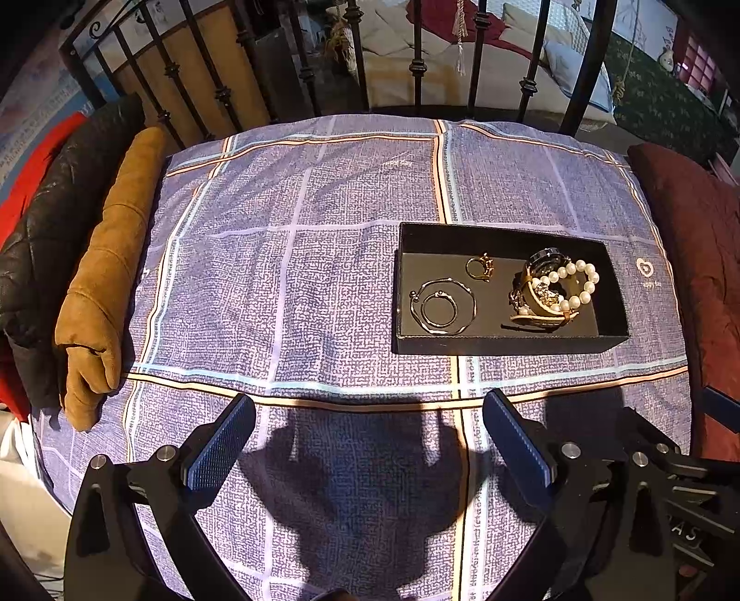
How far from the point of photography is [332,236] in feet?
0.844

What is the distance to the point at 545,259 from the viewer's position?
19.7 centimetres

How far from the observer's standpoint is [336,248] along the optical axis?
0.252 metres

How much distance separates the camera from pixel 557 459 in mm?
59

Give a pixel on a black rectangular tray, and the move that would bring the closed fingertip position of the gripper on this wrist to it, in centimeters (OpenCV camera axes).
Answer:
[504, 346], offset (9.6, -1.0, 5.3)

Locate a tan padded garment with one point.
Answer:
[111, 273]

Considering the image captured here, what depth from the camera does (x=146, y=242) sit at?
0.943 feet

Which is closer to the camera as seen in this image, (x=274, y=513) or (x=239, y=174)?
(x=274, y=513)

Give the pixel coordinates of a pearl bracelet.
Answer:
(578,285)

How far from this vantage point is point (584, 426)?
16.9 centimetres

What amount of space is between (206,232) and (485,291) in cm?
29.4

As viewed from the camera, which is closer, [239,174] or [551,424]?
[551,424]

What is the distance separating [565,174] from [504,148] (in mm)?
88

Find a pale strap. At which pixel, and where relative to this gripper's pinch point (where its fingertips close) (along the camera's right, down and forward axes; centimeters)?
(539,305), offset (13.0, -3.9, 6.0)

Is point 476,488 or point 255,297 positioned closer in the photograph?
point 476,488

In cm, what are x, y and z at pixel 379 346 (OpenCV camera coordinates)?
(0.7, 2.7, 21.5)

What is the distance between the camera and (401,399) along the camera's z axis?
19.8cm

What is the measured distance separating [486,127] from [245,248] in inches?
13.03

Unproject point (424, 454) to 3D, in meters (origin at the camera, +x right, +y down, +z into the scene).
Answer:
(0.038, 0.100, 0.178)

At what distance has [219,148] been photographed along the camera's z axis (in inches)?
13.21

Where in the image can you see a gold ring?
(480,267)

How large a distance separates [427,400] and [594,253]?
207mm

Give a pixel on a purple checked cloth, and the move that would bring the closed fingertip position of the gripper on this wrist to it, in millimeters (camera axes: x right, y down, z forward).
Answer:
(301, 259), offset (-61, -82, 117)
